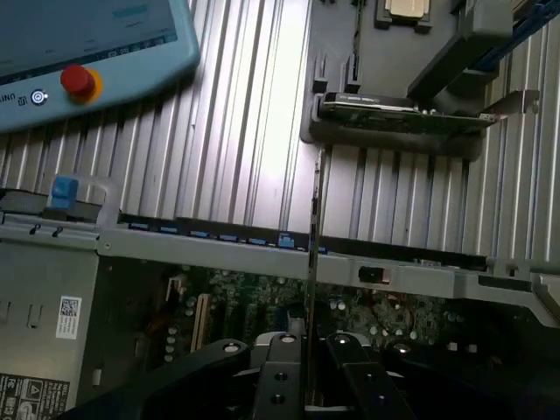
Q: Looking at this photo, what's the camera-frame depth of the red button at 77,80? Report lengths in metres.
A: About 0.339 m.
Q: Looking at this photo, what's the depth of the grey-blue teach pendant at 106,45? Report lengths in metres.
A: About 0.362 m.
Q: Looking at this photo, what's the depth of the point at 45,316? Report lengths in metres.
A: About 0.212 m.
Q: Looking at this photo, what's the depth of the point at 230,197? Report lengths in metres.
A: About 0.382 m.
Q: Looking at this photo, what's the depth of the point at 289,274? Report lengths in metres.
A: About 0.211 m.
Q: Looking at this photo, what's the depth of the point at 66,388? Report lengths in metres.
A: About 0.209 m.
